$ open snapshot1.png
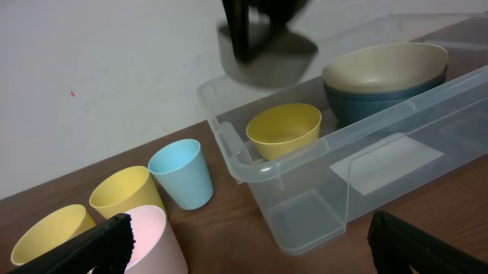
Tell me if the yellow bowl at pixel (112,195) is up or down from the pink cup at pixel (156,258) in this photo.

up

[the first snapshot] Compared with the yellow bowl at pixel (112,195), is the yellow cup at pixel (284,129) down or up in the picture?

up

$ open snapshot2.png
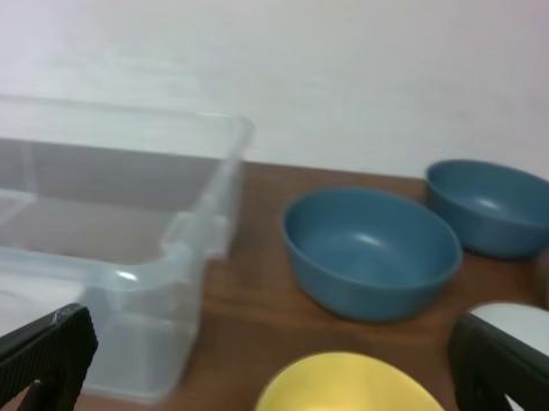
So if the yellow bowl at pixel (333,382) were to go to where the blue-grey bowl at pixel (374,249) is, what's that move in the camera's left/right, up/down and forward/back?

7.8 centimeters right, 7.1 centimeters up, 17.0 centimeters forward

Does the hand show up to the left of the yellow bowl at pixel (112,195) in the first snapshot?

no

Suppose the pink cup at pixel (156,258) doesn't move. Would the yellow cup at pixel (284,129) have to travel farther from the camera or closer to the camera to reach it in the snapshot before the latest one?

closer

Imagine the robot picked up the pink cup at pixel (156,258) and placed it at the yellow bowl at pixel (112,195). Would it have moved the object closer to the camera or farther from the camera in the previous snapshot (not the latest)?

farther

